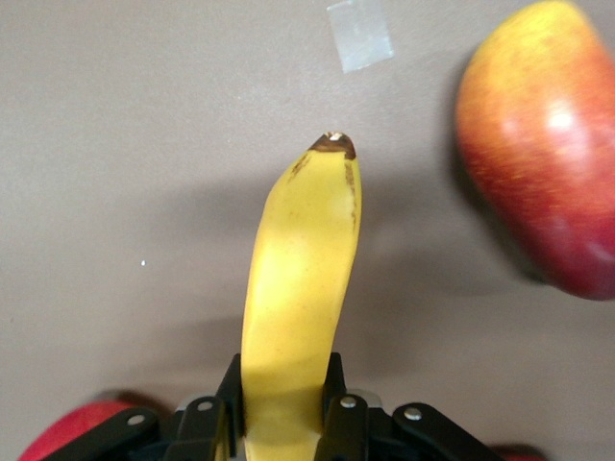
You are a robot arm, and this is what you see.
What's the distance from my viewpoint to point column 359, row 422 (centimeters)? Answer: The distance from the camera to point column 359, row 422 is 10.7 centimeters.
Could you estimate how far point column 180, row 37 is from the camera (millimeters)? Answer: Point column 180, row 37 is at a depth of 172 millimeters.
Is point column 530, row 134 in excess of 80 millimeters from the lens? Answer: Yep.
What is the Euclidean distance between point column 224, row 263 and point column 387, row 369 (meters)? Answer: A string stretched from point column 224, row 263 to point column 387, row 369 would measure 0.109 meters.
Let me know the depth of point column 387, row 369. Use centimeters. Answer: Seen from the camera, point column 387, row 369 lies at a depth of 21.0 centimeters.
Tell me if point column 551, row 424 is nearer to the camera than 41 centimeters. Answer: Yep.
